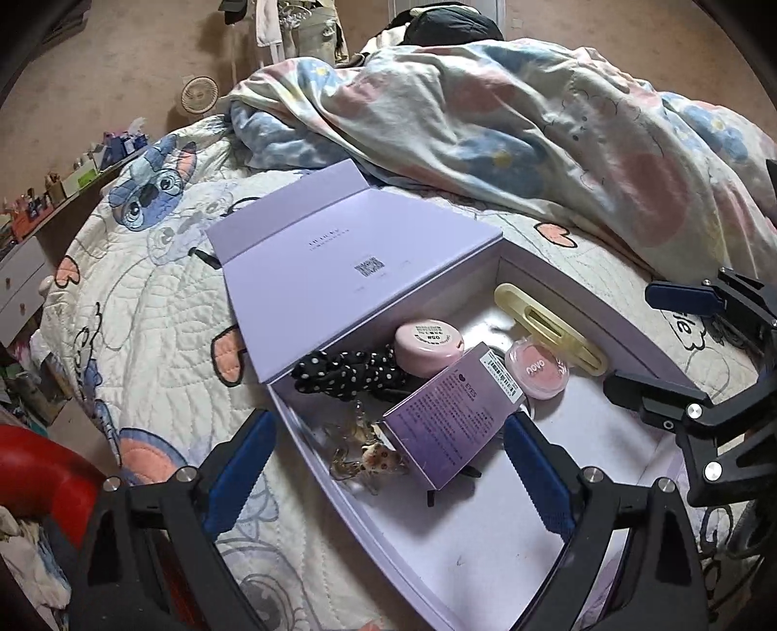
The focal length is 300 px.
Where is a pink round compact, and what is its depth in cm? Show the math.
Location: (427, 347)
Endpoints: (395, 353), (463, 342)
Apparent span = √((463 − 395)² + (353 − 342)²) = 69 px
Physical span ≈ 4.8 cm
Depth = focal length × physical span ÷ apparent span = 300 × 4.8 ÷ 69 = 20.9 cm
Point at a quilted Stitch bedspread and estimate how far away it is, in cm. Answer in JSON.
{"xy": [160, 310], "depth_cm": 27.4}
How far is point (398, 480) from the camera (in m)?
0.178
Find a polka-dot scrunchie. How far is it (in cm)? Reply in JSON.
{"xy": [349, 371], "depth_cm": 16.9}
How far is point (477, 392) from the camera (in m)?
0.169
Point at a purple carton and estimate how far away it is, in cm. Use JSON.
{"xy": [447, 417], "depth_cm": 15.6}
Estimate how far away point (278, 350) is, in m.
0.189
